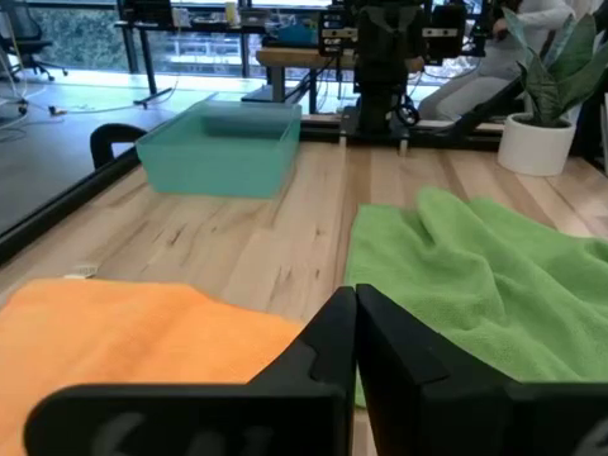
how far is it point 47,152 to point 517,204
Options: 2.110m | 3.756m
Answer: 3.756m
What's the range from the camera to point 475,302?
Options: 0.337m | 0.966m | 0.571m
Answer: 0.337m
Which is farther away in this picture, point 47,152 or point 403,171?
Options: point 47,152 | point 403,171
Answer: point 47,152
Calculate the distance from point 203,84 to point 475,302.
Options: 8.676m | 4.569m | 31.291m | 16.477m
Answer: 4.569m
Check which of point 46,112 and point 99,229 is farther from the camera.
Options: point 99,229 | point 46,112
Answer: point 46,112
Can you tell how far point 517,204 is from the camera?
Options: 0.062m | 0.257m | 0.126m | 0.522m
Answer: 0.522m
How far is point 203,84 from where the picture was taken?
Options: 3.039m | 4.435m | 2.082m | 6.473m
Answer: 4.435m
